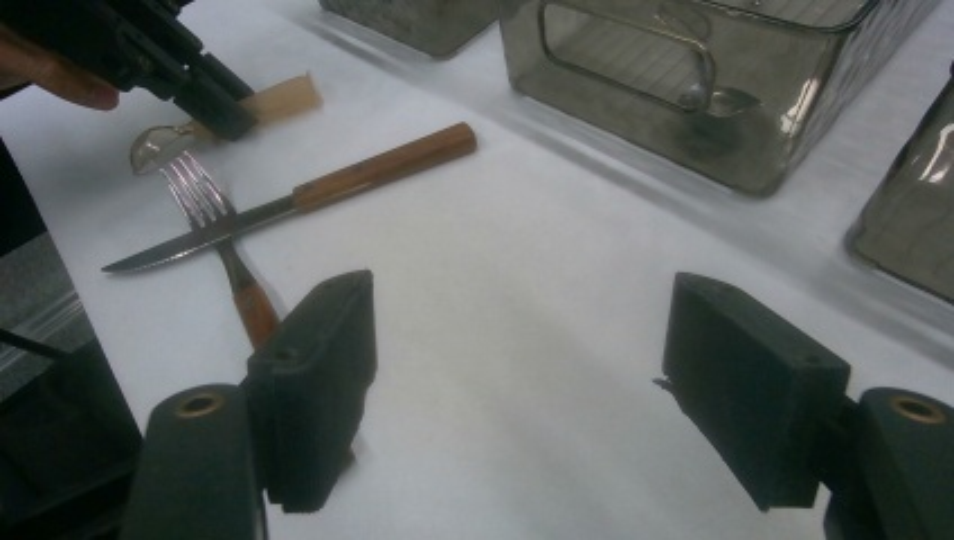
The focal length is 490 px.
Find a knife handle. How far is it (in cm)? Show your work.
Pixel: (448, 142)
Edge pixels: (293, 202), (474, 134)
Size in pixels = sqrt((474 - 293)**2 + (202 - 134)**2) = 193 px
Real size ~ 9.8 cm
Distance = focal length * real size / size in pixels = 490 * 9.8 / 193 = 24.9 cm
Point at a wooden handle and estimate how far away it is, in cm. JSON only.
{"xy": [257, 311], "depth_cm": 21.0}
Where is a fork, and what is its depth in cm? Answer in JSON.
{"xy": [203, 203], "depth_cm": 26.9}
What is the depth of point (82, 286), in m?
0.254
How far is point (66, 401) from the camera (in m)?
0.280
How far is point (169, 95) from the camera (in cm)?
26.4
